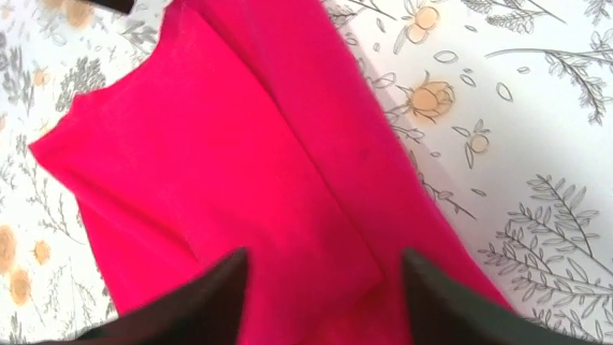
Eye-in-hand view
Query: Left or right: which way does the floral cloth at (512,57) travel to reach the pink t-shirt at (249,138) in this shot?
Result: left
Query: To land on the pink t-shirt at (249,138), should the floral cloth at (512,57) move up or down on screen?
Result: down
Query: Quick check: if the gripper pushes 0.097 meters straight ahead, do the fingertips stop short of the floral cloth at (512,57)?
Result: No.
